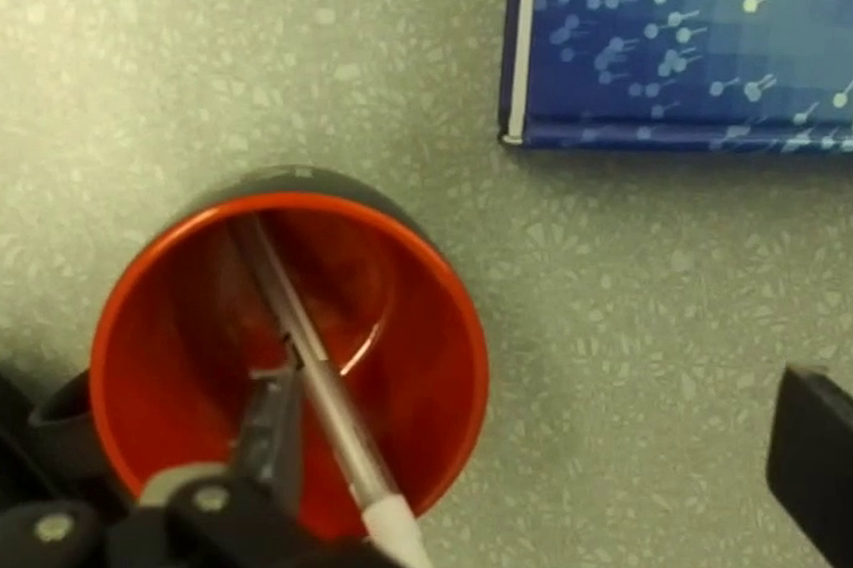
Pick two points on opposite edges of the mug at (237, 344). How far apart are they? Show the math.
True size ≈ 8.6 cm
Opposite edges: (94, 335), (487, 362)
Size in the image = √((487 - 94)² + (362 - 335)²) = 394 px
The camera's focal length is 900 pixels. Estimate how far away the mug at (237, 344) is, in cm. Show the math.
Distance from the camera = focal length × true size / size in the image = 900 × 8.6 / 394 = 19.6 cm
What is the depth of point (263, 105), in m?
0.264
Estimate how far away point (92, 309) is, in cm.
28.1
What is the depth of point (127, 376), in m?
0.210
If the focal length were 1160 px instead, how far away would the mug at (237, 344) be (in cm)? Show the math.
Distance from the camera = focal length × true size / size in the image = 1160 × 8.6 / 394 = 25.3 cm
